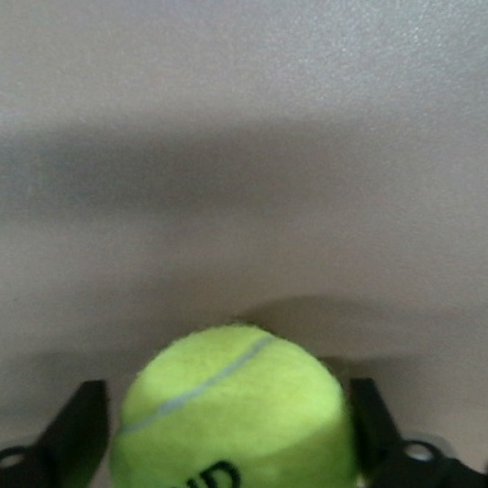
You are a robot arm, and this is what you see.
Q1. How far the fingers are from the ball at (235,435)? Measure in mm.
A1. 49 millimetres, roughly.

